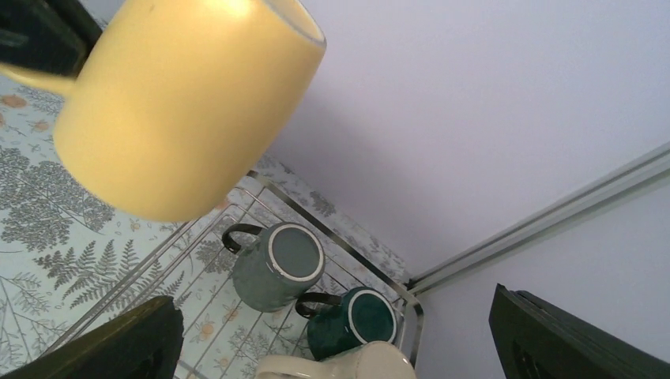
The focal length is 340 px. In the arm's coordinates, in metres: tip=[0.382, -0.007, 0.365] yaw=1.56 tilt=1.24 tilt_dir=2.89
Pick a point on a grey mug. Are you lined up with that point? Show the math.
Grey mug: pixel (280, 264)
Where the gripper would land if lowered straight down: below the image
Error right in the image ≈ 0.075 m
Error up in the image ≈ 0.149 m
Image right, in the arm's axes = (cos(yaw), sin(yaw)) = (cos(1.56), sin(1.56)) = (0.011, 1.000)
Image up, in the arm's axes = (-sin(yaw), cos(yaw)) = (-1.000, 0.011)
Move = error right × image right + error up × image up = 0.075 × (0.011, 1.000) + 0.149 × (-1.000, 0.011) = (-0.148, 0.077) m
Target = tip + move = (0.382, -0.007) + (-0.148, 0.077) = (0.234, 0.070) m
Distance to move = √((-0.148)² + 0.077²) = 0.167 m
Lined up (within 0.02 m)? 0.167 ≥ 0.02, so no
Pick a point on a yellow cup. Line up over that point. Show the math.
Yellow cup: pixel (185, 92)
Where the gripper would land if lowered straight down: below the image
Error right in the image ≈ -0.063 m
Error up in the image ≈ 0.064 m
Image right, in the arm's axes = (cos(yaw), sin(yaw)) = (cos(1.56), sin(1.56)) = (0.011, 1.000)
Image up, in the arm's axes = (-sin(yaw), cos(yaw)) = (-1.000, 0.011)
Move = error right × image right + error up × image up = -0.063 × (0.011, 1.000) + 0.064 × (-1.000, 0.011) = (-0.065, -0.062) m
Target = tip + move = (0.382, -0.007) + (-0.065, -0.062) = (0.317, -0.069) m
Distance to move = √((-0.065)² + (-0.062)²) = 0.090 m
Lined up already (within 0.02 m)? 0.090 ≥ 0.02, so no
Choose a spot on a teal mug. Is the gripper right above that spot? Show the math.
Teal mug: pixel (355, 321)
Where the gripper would land if lowered straight down: below the image
Error right in the image ≈ 0.176 m
Error up in the image ≈ 0.108 m
Image right, in the arm's axes = (cos(yaw), sin(yaw)) = (cos(1.56), sin(1.56)) = (0.011, 1.000)
Image up, in the arm's axes = (-sin(yaw), cos(yaw)) = (-1.000, 0.011)
Move = error right × image right + error up × image up = 0.176 × (0.011, 1.000) + 0.108 × (-1.000, 0.011) = (-0.106, 0.177) m
Target = tip + move = (0.382, -0.007) + (-0.106, 0.177) = (0.276, 0.170) m
Distance to move = √((-0.106)² + 0.177²) = 0.206 m
Lined up (within 0.02 m)? 0.206 ≥ 0.02, so no
